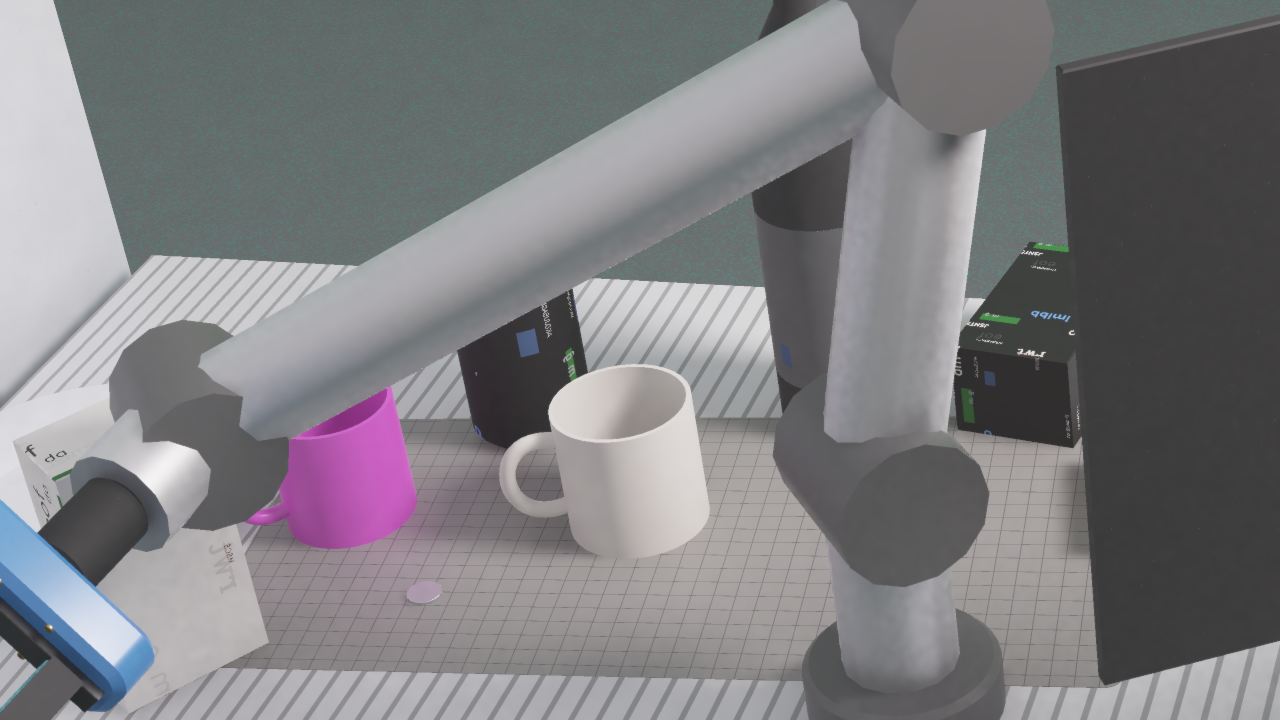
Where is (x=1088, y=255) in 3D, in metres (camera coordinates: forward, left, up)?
(1.127, -0.196, 0.046)

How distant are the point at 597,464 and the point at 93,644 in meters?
0.361

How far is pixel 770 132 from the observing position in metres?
1.217

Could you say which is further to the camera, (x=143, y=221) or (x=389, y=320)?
(x=143, y=221)

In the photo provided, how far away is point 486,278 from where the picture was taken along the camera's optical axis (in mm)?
1279

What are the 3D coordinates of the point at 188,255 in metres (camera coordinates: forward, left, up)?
(3.359, 0.587, 0.136)

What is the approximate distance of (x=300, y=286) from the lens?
1.917 meters

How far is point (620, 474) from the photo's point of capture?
1.524m

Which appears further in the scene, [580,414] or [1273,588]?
[580,414]

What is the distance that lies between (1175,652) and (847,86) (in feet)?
1.039

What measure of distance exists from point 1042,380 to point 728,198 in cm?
39.0

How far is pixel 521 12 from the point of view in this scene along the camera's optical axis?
3.887 meters

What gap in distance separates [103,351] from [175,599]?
434mm

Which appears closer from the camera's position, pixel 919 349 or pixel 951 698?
pixel 919 349

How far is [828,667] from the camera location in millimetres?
1381

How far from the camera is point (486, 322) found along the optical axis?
1.299m

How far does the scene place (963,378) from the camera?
1.598 m
